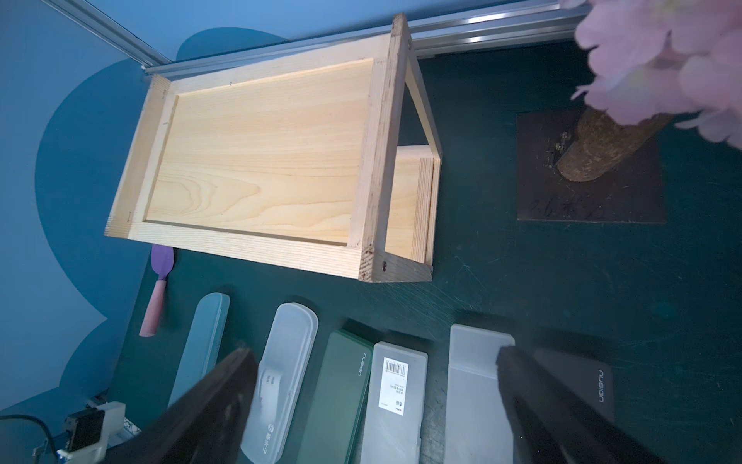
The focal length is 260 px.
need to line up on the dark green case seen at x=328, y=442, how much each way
57 mm to the left and 317 mm down
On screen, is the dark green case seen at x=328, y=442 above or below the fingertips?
below
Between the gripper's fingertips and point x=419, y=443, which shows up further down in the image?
point x=419, y=443
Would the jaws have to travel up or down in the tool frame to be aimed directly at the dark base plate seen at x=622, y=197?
down
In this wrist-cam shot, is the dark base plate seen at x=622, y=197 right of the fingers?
yes
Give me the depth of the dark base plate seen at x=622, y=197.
302 mm
